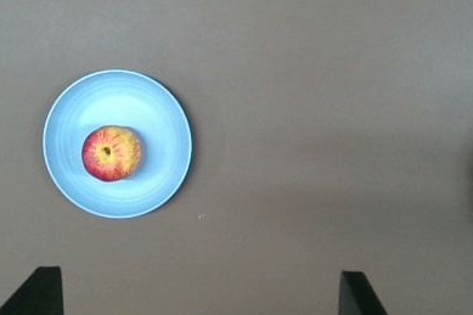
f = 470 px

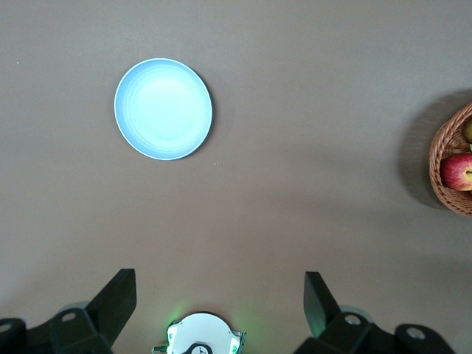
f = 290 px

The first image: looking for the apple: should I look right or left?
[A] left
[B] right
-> [A]
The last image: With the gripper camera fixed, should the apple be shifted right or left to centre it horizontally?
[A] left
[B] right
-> [A]
